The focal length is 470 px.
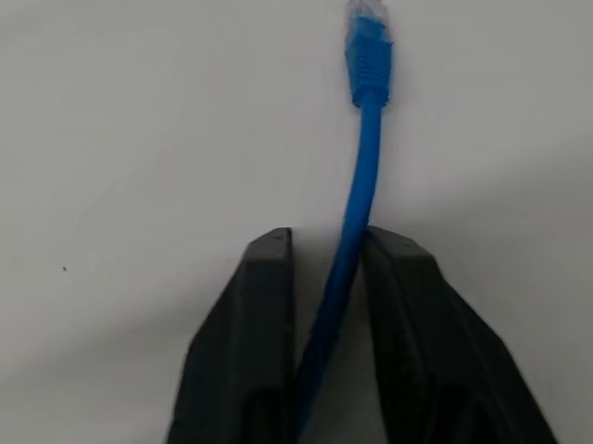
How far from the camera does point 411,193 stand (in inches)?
4.17

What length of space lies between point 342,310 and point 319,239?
0.061 ft

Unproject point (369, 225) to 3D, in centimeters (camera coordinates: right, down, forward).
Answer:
(1.4, 0.1, 9.3)

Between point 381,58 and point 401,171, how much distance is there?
0.087ft

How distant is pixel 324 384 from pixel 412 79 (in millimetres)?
76

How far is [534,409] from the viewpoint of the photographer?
2.49 inches

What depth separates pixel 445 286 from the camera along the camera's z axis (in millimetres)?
72

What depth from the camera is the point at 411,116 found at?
0.114 meters

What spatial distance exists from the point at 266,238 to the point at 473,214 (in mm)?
48

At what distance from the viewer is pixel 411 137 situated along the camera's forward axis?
0.112 m

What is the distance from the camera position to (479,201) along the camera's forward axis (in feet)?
0.344

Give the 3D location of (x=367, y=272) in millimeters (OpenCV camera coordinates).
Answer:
(12, 9, 84)

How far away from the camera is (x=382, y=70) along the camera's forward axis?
10.6 cm

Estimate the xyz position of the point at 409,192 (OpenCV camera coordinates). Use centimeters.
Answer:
(2.5, -0.7, 10.6)

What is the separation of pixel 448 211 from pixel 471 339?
0.141ft

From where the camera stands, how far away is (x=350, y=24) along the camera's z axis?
0.116 m

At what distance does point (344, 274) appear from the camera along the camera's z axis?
88mm

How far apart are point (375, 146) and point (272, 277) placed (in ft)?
0.134
